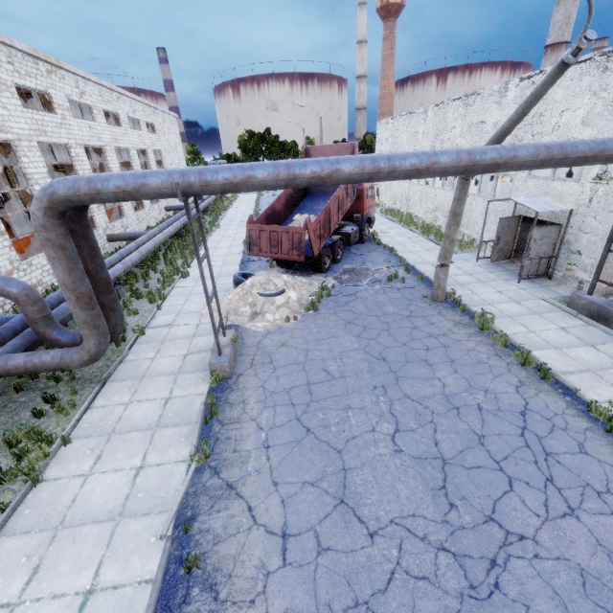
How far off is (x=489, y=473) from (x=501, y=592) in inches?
73.0

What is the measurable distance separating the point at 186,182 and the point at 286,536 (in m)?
6.85

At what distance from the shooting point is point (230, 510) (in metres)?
5.39

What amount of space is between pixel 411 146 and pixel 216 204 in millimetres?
23995

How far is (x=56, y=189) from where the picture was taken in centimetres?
621

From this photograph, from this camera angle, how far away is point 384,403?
7.40m

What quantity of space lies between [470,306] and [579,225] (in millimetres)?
5318

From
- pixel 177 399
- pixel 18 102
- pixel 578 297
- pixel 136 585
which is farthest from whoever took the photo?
pixel 18 102

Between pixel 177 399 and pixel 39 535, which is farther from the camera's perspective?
pixel 177 399

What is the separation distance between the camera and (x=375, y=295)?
42.2 ft

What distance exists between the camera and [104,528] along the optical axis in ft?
17.2

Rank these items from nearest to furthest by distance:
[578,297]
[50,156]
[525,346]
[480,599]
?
[480,599], [525,346], [578,297], [50,156]

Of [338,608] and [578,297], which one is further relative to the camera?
[578,297]

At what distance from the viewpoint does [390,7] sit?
77.2m

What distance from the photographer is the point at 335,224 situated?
1509 centimetres

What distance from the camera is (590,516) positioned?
4938 millimetres

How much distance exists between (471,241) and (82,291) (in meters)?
19.1

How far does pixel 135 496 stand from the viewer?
18.7 feet

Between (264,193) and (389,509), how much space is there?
50.6m

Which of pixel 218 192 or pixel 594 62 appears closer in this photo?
pixel 218 192

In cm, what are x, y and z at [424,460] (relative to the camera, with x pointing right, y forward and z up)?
(232, 600, -301)

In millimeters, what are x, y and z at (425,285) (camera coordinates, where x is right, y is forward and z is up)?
(5225, 13430, 902)

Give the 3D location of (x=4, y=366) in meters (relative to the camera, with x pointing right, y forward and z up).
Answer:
(-7.70, 7.81, -1.53)
